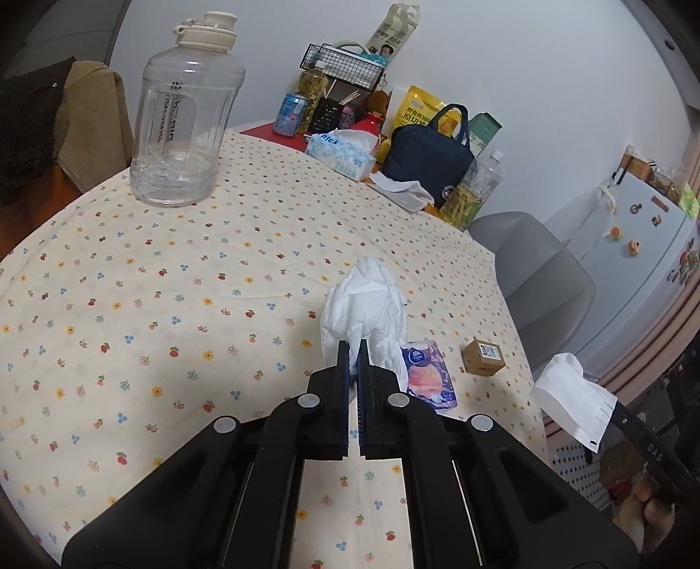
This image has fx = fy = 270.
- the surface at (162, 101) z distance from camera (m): 0.17
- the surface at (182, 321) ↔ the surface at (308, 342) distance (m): 0.11
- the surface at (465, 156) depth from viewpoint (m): 0.61
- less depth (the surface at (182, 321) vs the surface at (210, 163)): surface at (182, 321)
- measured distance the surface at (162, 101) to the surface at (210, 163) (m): 0.11
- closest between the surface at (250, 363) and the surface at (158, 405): surface at (158, 405)
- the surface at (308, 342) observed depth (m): 0.22
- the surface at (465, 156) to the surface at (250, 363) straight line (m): 0.69
